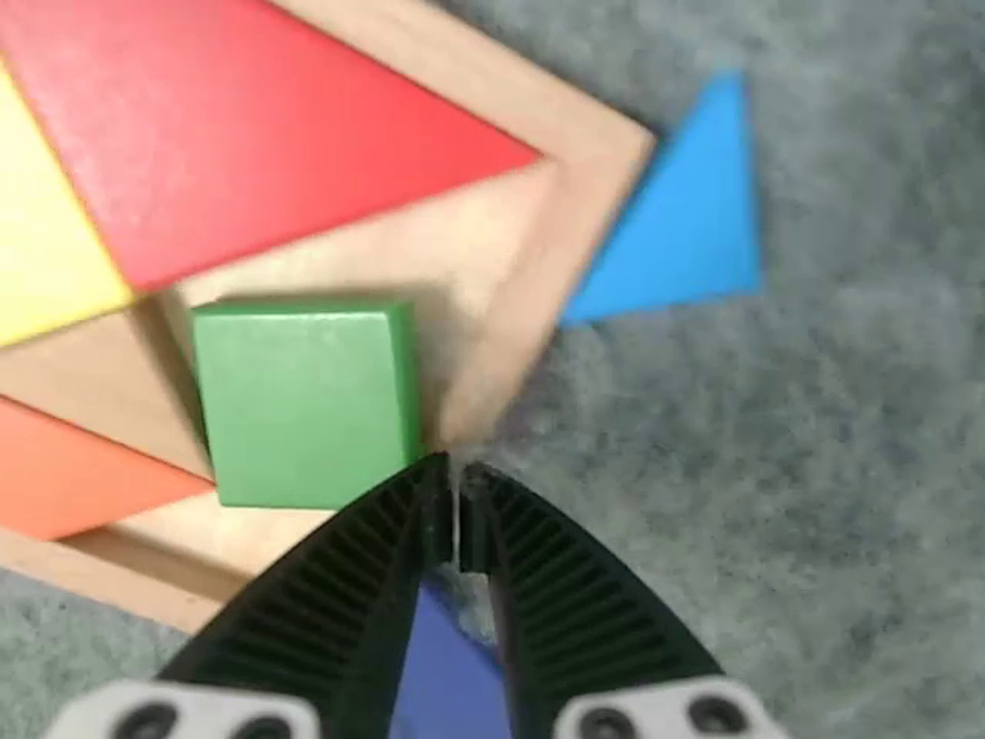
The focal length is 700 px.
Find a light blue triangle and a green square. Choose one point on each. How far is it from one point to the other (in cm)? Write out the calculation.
Light blue triangle: at (685, 216), depth ≈ 11.2 cm
Green square: at (310, 404), depth ≈ 11.7 cm
Offset in the image plane ≈ 6.8 cm
Depth offset = 11.7 - 11.2 = 0.5 cm
Distance = √(offset in the image plane² + depth offset²) = √(6.8² + 0.5²) = 6.8 cm
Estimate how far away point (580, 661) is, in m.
0.083
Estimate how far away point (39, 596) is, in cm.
14.4
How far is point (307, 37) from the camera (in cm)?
10.1
